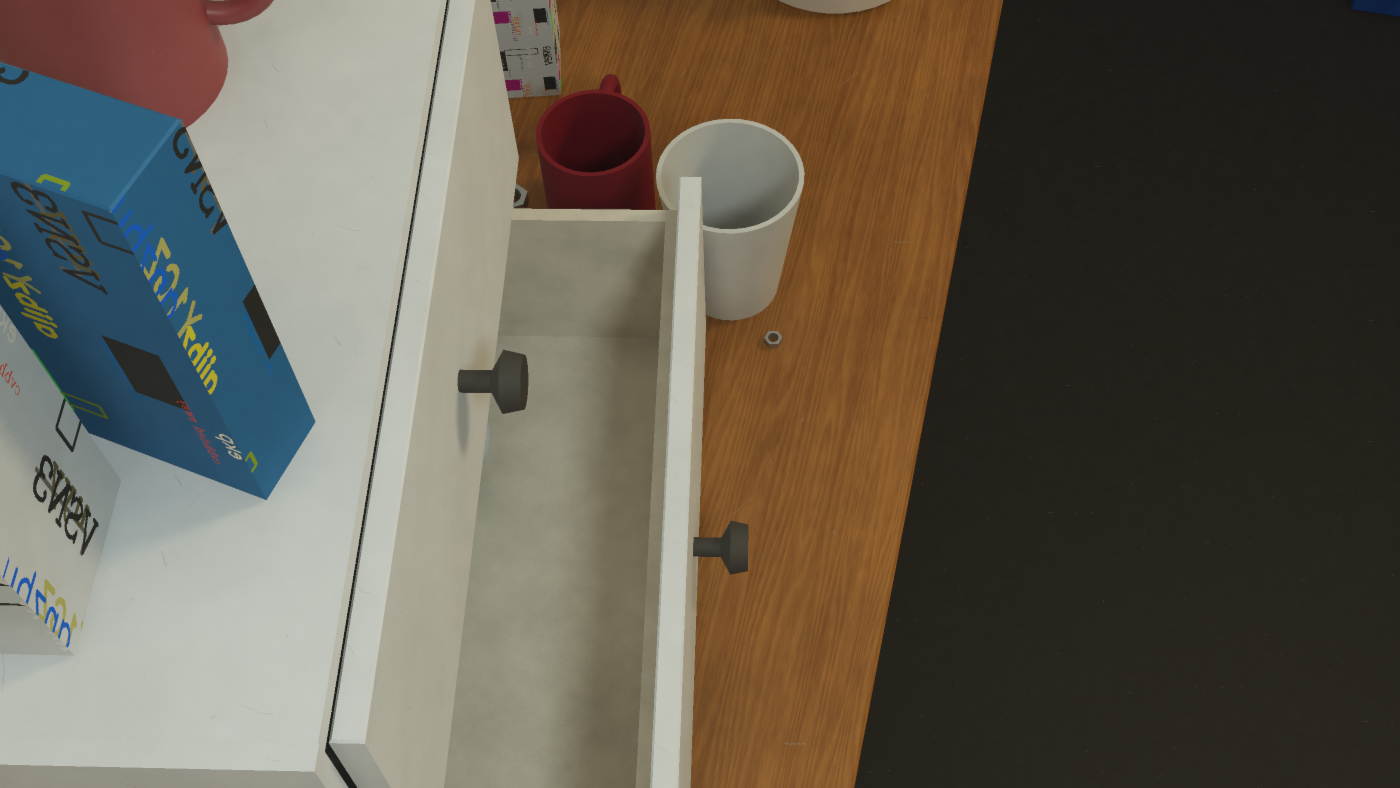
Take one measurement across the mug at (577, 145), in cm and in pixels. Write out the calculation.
Actual span ≈ 7.1 cm
Edge pixels: (538, 148), (650, 140)
Span in pixels = sqrt((650 - 538)^2 + (148 - 140)^2) = 112 px
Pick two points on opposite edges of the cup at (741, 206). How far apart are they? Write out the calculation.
Actual span ≈ 11.1 cm
Edge pixels: (706, 122), (776, 291)
Span in pixels = sqrt((776 - 706)^2 + (291 - 122)^2) = 183 px
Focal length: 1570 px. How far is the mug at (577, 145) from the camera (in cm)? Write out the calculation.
Depth = focal length * actual span / span in pixels = 1570 * 7.1 / 112 = 99.5 cm
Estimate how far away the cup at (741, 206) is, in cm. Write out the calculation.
Depth = focal length * actual span / span in pixels = 1570 * 11.1 / 183 = 95.2 cm
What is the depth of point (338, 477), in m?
0.56
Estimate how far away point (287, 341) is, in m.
0.59
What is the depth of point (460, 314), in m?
0.67
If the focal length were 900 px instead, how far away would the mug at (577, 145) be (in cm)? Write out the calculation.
Depth = focal length * actual span / span in pixels = 900 * 7.1 / 112 = 57.1 cm
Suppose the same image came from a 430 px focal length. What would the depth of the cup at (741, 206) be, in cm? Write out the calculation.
Depth = focal length * actual span / span in pixels = 430 * 11.1 / 183 = 26.1 cm
